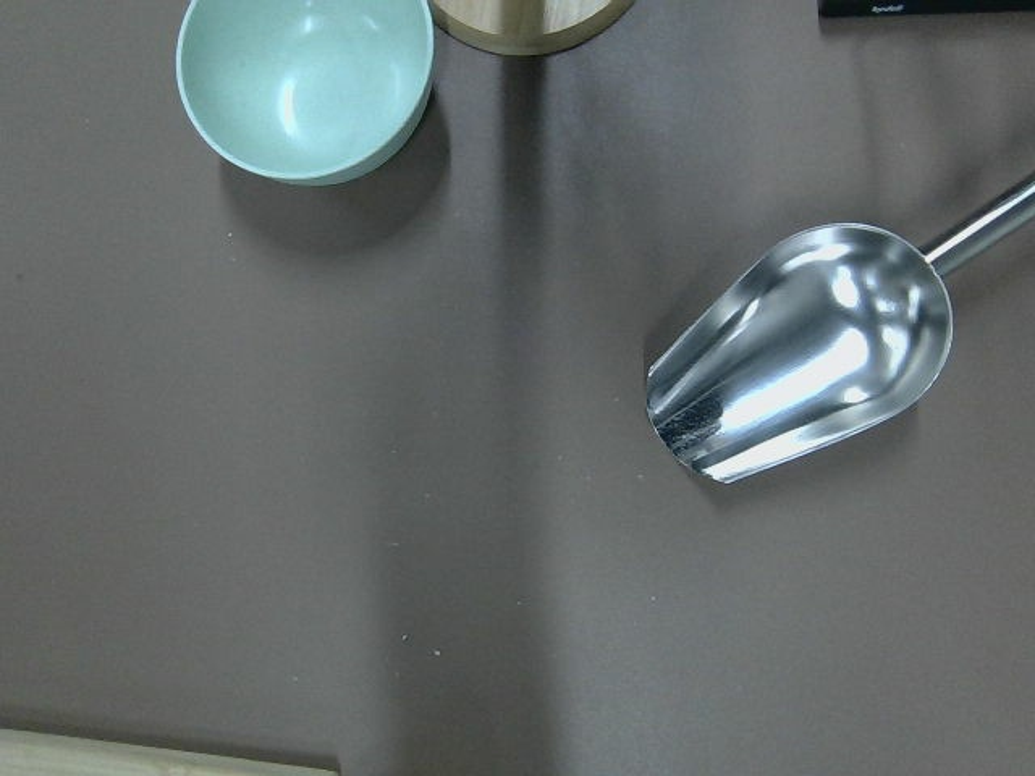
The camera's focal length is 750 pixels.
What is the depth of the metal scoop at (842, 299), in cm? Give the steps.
Physical size ≈ 9.9 cm
Endpoints: (812, 228), (892, 418)
Apparent size = √((892 − 812)² + (418 − 228)²) = 206 px
Depth = focal length × physical size / apparent size = 750 × 9.9 / 206 = 36.0 cm
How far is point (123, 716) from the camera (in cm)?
41.4
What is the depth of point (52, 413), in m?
0.43
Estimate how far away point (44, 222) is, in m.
0.45
